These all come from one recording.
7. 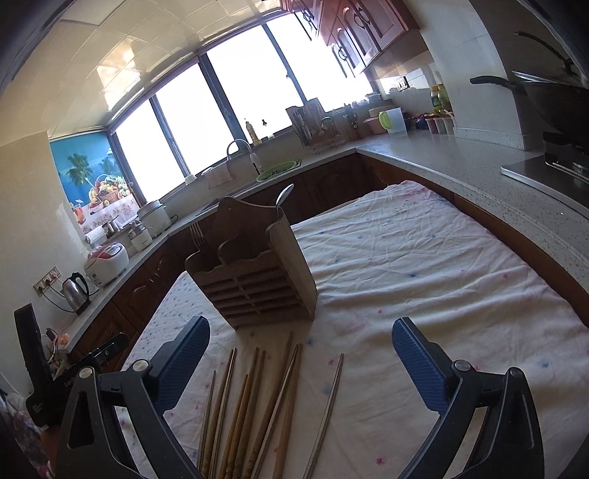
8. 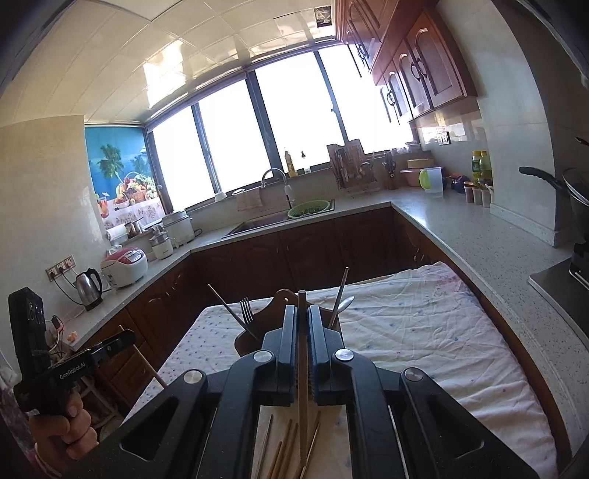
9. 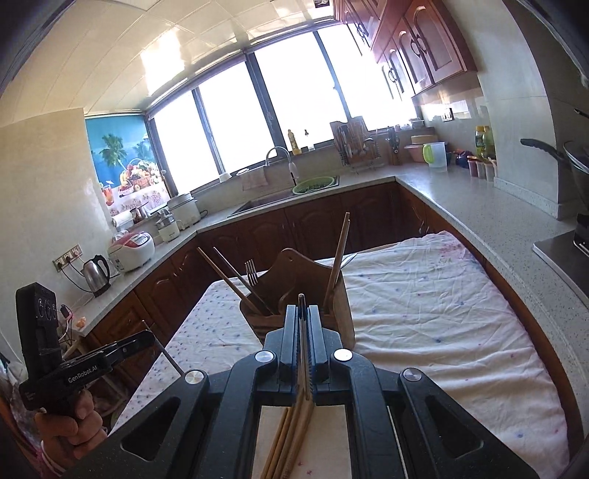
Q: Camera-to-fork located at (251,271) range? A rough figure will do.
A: In camera coordinates, the fork located at (251,271) has a depth of 0.36 meters.
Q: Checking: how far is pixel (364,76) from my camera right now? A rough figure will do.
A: Along the camera's viewing axis, pixel (364,76) is 1.47 meters out.
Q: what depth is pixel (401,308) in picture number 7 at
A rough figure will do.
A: Pixel (401,308) in picture number 7 is at a depth of 0.25 meters.
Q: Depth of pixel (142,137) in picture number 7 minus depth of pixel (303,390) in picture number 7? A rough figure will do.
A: With pixel (303,390) in picture number 7 set to zero depth, pixel (142,137) in picture number 7 sits at 1.53 meters.
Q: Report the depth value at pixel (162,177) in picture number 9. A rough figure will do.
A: The range from the camera to pixel (162,177) in picture number 9 is 2.09 meters.
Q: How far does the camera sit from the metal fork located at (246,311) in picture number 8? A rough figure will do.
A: The metal fork located at (246,311) in picture number 8 appears at a camera distance of 0.35 meters.
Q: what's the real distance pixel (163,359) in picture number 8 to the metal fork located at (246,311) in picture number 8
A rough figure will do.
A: The distance separating pixel (163,359) in picture number 8 and the metal fork located at (246,311) in picture number 8 is roughly 1.15 meters.
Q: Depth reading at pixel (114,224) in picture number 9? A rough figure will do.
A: The camera sees pixel (114,224) in picture number 9 at a depth of 1.34 meters.
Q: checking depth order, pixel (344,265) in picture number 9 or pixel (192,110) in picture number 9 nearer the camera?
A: Comparing pixel (344,265) in picture number 9 with pixel (192,110) in picture number 9, the nearer to the camera is pixel (344,265) in picture number 9.
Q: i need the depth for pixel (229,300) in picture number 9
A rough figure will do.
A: The distance from the camera to pixel (229,300) in picture number 9 is 0.62 meters.
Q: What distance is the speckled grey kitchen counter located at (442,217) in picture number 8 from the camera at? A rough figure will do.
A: The z-distance from the camera to the speckled grey kitchen counter located at (442,217) in picture number 8 is 0.75 meters.
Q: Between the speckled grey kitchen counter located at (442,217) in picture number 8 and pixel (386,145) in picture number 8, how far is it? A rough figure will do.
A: A straight line from pixel (386,145) in picture number 8 to the speckled grey kitchen counter located at (442,217) in picture number 8 would be 1.26 meters long.
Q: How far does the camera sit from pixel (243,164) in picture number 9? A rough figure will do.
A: Pixel (243,164) in picture number 9 is at a depth of 2.04 meters.
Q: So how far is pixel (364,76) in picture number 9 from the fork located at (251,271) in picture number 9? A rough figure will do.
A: A string stretched from pixel (364,76) in picture number 9 to the fork located at (251,271) in picture number 9 would measure 2.03 meters.
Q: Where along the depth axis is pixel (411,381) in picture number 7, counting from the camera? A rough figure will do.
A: The range from the camera to pixel (411,381) in picture number 7 is 0.17 meters.
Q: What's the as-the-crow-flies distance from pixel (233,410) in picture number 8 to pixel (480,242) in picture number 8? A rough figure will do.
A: In the real scene, pixel (233,410) in picture number 8 and pixel (480,242) in picture number 8 are separated by 0.70 meters, point to point.
